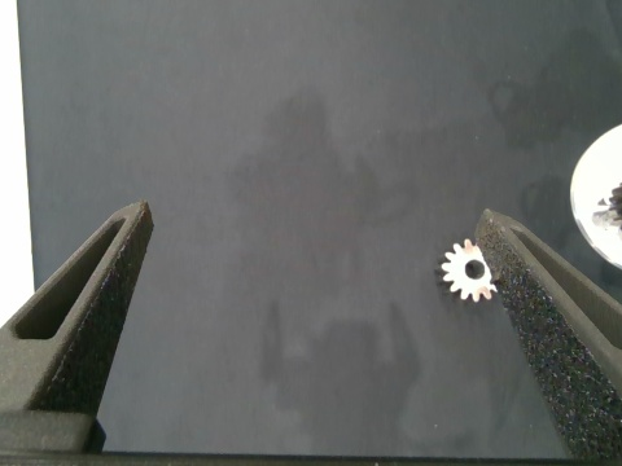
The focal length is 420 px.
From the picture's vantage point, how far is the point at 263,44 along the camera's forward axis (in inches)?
16.99

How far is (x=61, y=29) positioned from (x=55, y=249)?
254mm

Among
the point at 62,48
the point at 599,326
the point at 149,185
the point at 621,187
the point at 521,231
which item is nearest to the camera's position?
the point at 599,326

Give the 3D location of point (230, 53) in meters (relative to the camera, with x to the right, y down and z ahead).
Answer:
(-0.085, -0.188, 0.432)

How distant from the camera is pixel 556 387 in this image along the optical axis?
93mm

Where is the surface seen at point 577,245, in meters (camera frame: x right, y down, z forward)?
(0.227, 0.011, 0.375)

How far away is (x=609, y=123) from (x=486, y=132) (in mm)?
105

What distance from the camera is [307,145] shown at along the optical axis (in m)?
0.409

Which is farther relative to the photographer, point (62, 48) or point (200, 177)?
point (62, 48)

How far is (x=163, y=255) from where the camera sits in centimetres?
39.9

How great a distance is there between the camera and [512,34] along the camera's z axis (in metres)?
0.414

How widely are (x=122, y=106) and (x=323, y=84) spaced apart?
0.212 m

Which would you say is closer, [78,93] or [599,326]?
[599,326]

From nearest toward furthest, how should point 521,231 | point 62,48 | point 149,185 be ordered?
point 521,231 → point 149,185 → point 62,48

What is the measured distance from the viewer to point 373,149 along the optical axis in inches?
15.88

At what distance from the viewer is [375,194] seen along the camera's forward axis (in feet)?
1.298

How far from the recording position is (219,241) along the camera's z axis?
39.8cm

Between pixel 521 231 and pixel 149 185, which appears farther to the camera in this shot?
pixel 149 185

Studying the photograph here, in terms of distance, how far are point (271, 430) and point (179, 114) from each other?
1.043 feet

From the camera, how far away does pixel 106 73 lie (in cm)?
43.9

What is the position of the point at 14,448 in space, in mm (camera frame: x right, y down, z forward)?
(-41, 30, 54)

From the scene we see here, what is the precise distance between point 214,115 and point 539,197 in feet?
1.030

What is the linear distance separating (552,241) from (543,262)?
31.2 cm
